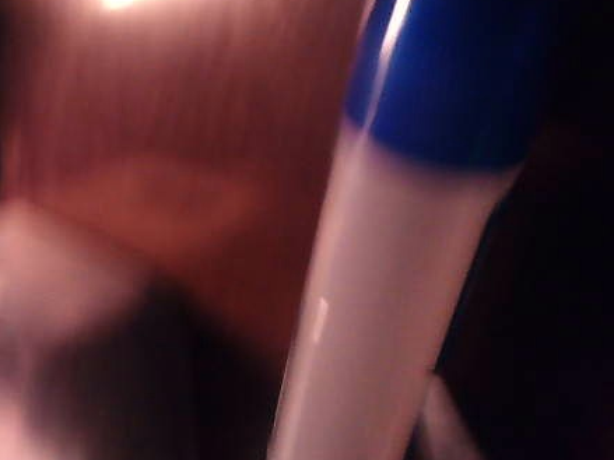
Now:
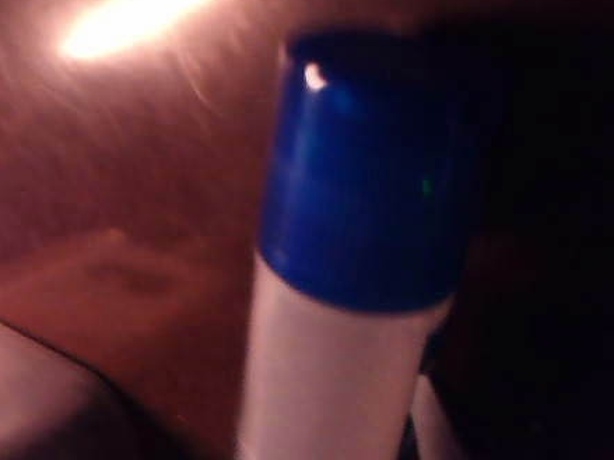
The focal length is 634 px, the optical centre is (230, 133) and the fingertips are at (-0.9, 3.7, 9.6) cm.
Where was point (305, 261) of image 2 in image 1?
[400, 118]
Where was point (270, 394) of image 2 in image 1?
[344, 254]
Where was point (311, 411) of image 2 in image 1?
[382, 267]
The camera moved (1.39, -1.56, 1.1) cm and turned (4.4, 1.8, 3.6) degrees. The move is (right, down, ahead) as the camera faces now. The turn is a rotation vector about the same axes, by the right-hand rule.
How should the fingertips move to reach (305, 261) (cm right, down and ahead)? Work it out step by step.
Match in image 1: (400, 118)
Lens distortion: small
Corrected for the turn = (400, 118) rotated by (-4.4, -1.8, -3.6) degrees = (379, 157)
Parallax in y = 157 - 261 = -104 px
Pixels from centre = 157 - 133 = 24 px
Depth = (focal length * move down - pixels from centre * move ahead) / parallax = (634 * (-1.56) - 24 * 1.1) / (-104) = (-989.04 - 26.4) / (-104) = -1015.44 / (-104) = 9.8 cm
Right of the camera = (x - centre x) * depth / focal length = (305 - 230) * 9.8 / 634 = 1.2 cm
Down from the camera = (y - centre y) * depth / focal length = (261 - 133) * 9.8 / 634 = 2.0 cm
Offset = (right, down, depth) - fingertips = (1.2, 2.0, 9.8) - (-0.9, 3.7, 9.6) = (2.1, -1.7, 0.2) cm
Between the fingers? maybe
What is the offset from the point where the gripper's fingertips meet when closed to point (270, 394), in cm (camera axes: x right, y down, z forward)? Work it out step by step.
Match in image 1: (344, 254)
Lens distortion: small
Corrected for the turn = (344, 254) rotated by (-4.4, -1.8, -3.6) degrees = (334, 298)
Parallax in y = 298 - 394 = -96 px
Pixels from centre = 298 - 133 = 165 px
Depth = (focal length * move down - pixels from centre * move ahead) / parallax = (634 * (-1.56) - 165 * 1.1) / (-96) = (-989.04 - 181.5) / (-96) = -1170.54 / (-96) = 12.2 cm
Right of the camera = (x - centre x) * depth / focal length = (270 - 230) * 12.2 / 634 = 0.8 cm
Down from the camera = (y - centre y) * depth / focal length = (394 - 133) * 12.2 / 634 = 5.0 cm
Offset = (right, down, depth) - fingertips = (0.8, 5.0, 12.2) - (-0.9, 3.7, 9.6) = (1.7, 1.3, 2.6) cm
Between the fingers? no
